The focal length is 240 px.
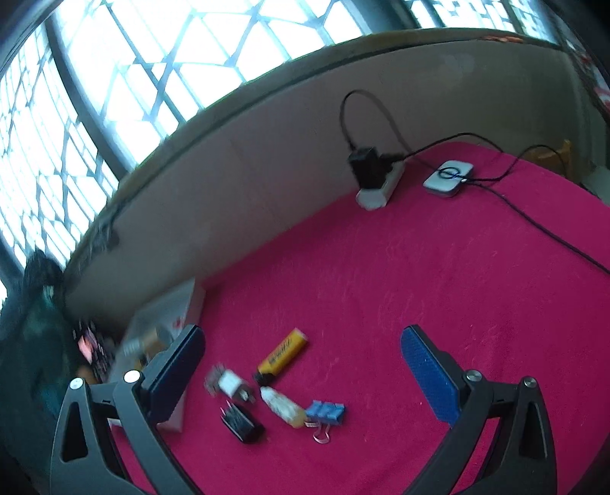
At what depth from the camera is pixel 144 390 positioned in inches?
2.22

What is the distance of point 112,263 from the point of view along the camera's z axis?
17.13 inches

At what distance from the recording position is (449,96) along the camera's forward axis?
37.9cm

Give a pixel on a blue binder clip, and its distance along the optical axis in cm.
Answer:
(326, 412), 17.4 cm

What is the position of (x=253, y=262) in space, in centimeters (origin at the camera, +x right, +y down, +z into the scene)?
(-9.8, 1.2, 45.9)

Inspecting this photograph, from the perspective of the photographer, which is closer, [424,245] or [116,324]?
[424,245]

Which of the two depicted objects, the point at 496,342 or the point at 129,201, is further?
the point at 129,201

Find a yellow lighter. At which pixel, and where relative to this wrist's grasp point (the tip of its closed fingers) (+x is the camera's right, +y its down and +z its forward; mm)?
(283, 352), offset (-23, 73, 121)

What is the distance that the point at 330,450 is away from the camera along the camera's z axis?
6.11 inches

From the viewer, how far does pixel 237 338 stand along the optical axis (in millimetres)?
322

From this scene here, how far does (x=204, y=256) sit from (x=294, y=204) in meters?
0.224

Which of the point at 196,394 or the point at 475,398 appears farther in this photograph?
the point at 196,394

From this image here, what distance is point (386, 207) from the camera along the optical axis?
37.0 cm

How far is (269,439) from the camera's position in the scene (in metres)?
0.186

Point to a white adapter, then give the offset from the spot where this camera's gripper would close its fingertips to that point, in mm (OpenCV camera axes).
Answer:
(232, 382), offset (-83, 109, 104)

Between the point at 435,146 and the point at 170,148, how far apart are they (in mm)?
573

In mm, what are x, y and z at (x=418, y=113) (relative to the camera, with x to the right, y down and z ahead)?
(251, -312, 397)

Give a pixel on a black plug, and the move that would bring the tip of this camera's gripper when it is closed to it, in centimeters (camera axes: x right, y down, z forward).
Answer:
(241, 422), offset (-6.5, 13.7, 6.4)

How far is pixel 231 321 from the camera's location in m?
0.357

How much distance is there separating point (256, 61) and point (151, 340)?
705 mm

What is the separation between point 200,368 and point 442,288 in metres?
0.350
